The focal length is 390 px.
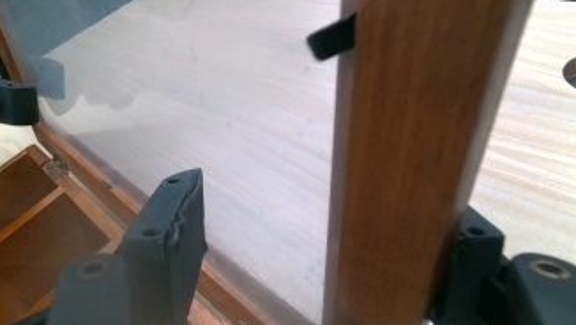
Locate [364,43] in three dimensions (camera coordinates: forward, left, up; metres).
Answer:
(0.051, -0.010, 0.015)

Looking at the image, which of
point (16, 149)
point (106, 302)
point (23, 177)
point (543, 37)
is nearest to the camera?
point (106, 302)

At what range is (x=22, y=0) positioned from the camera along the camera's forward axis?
16.6 cm

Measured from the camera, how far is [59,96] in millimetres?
186

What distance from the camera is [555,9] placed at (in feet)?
1.03

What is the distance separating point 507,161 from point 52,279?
0.882ft

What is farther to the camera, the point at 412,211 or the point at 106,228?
the point at 106,228

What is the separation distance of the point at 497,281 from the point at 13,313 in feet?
0.73

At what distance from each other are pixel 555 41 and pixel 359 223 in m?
0.30

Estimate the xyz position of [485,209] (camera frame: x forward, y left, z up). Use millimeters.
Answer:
(204, -101, -24)

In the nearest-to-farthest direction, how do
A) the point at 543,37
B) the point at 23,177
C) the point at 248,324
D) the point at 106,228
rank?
the point at 248,324 → the point at 106,228 → the point at 23,177 → the point at 543,37

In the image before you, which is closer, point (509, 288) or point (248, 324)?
point (509, 288)

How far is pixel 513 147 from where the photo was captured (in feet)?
0.75

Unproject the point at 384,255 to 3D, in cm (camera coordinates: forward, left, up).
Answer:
(6.4, -1.6, -1.5)

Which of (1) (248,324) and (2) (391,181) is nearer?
(2) (391,181)

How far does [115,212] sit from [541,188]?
0.22 m

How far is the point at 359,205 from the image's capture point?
0.06 m

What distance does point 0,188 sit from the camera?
232 mm

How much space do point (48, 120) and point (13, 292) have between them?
0.10m

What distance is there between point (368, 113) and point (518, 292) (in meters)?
0.04

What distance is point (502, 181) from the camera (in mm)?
215

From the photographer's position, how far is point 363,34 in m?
0.05

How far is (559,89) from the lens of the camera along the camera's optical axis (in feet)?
0.83
